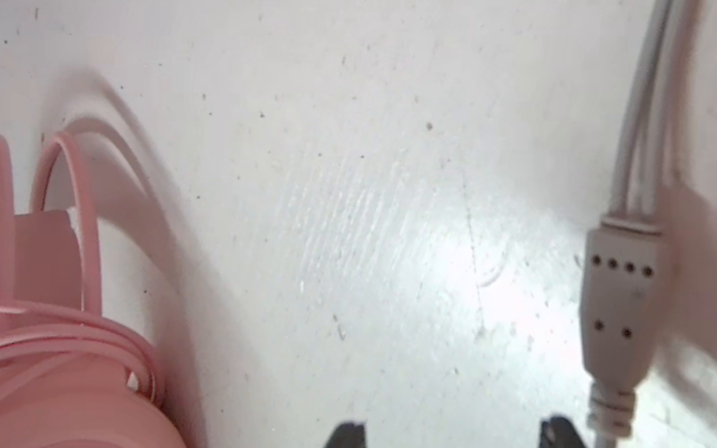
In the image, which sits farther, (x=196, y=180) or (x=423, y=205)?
(x=196, y=180)

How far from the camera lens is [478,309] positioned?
14.1cm

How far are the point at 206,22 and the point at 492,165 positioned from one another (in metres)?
0.13

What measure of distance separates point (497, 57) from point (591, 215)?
37 mm

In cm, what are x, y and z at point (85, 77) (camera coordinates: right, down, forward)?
(-12.5, -6.7, 29.7)

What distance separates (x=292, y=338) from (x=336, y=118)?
0.07m

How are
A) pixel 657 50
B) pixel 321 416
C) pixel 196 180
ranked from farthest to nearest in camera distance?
pixel 196 180
pixel 321 416
pixel 657 50

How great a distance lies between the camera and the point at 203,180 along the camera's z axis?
0.23 metres

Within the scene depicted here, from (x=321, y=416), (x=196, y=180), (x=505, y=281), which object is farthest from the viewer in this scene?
(x=196, y=180)

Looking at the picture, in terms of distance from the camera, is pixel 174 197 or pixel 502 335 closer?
pixel 502 335

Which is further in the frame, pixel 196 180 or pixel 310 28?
pixel 196 180

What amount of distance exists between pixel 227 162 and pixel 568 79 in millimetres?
132

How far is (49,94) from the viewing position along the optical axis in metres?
0.34

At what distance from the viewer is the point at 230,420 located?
0.793ft

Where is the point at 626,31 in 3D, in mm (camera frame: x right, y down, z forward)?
(49, -33, 100)

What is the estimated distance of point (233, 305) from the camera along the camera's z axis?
22.6cm

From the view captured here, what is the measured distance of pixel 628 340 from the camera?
108 mm

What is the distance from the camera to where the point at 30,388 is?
233 mm

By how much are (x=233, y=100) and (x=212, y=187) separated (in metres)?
0.03

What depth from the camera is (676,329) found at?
106 millimetres

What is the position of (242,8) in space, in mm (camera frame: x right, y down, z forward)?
(-36, -65, 192)

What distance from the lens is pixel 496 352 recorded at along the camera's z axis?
0.14 metres

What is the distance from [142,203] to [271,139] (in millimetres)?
100
